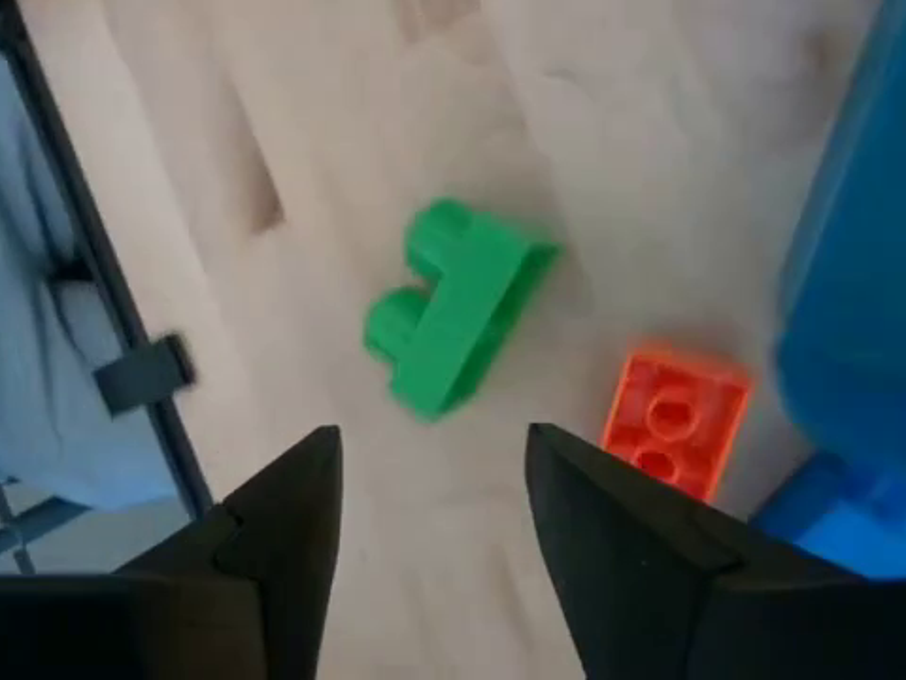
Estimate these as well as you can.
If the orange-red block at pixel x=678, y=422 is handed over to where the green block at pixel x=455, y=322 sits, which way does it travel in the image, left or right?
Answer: left
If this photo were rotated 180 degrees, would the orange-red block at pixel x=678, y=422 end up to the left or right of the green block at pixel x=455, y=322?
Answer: left
